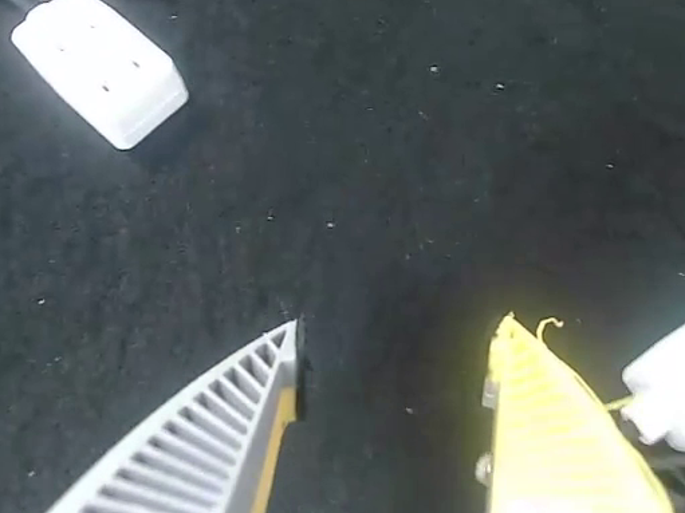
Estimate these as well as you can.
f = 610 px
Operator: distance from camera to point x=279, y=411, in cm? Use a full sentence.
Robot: Point x=279, y=411 appears at a camera distance of 10.6 centimetres.
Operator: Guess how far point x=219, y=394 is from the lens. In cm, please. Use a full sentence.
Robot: Measured from the camera, point x=219, y=394 is 10.3 centimetres away.
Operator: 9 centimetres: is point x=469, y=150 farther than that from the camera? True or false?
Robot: True.
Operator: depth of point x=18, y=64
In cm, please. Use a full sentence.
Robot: From the viewpoint of this photo, point x=18, y=64 is 21.5 centimetres away.
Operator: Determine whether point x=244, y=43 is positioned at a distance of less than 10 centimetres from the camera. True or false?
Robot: False.
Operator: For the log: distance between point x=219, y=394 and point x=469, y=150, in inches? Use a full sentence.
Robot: A string stretched from point x=219, y=394 to point x=469, y=150 would measure 5.3 inches.
